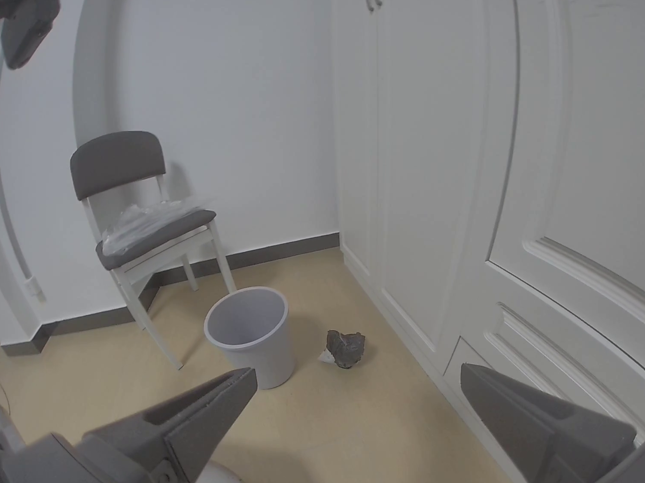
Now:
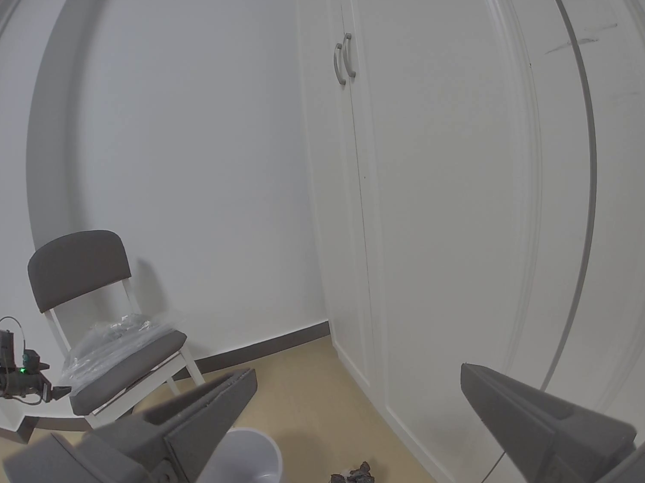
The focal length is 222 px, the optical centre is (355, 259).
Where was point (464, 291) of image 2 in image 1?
[446, 144]
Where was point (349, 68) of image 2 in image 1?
out of view
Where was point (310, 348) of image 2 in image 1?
[320, 255]
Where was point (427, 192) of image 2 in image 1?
[424, 80]
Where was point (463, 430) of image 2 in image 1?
[444, 281]
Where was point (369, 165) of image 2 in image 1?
[387, 69]
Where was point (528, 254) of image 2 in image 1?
[484, 104]
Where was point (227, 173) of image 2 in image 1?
[260, 87]
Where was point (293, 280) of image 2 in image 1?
[311, 189]
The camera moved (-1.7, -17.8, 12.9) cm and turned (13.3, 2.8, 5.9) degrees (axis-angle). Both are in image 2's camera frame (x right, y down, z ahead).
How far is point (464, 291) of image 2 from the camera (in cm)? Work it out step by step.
Match in image 1: (446, 144)
Lens distortion: too large to triangulate
Depth by eye ≈ 28.0 cm
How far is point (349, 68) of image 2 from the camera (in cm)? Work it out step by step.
Match in image 1: out of view, so can't triangulate
Depth by eye ≈ 37.1 cm
